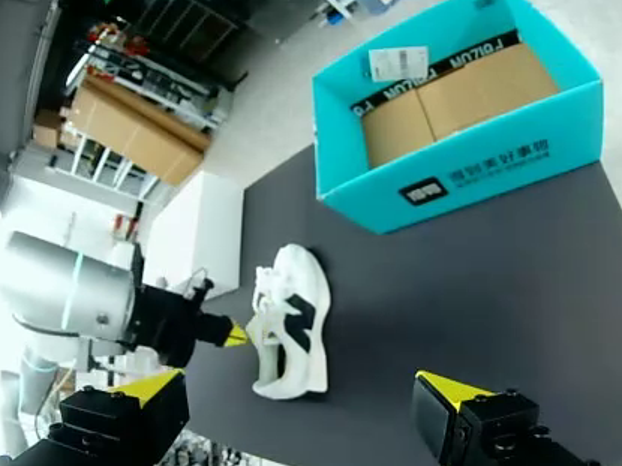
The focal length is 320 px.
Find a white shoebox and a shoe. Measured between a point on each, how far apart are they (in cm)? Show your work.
White shoebox: pixel (198, 230), depth ≈ 74.2 cm
Shoe: pixel (291, 294), depth ≈ 54.7 cm
Offset in the image plane ≈ 26.9 cm
Depth offset = 74.2 - 54.7 = 19.5 cm
Total distance = sqrt(offset in the image plane^2 + depth offset^2) = sqrt(26.9^2 + 19.5^2) = 33.2 cm
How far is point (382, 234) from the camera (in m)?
0.526
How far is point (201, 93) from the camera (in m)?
3.266
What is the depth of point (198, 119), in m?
3.259
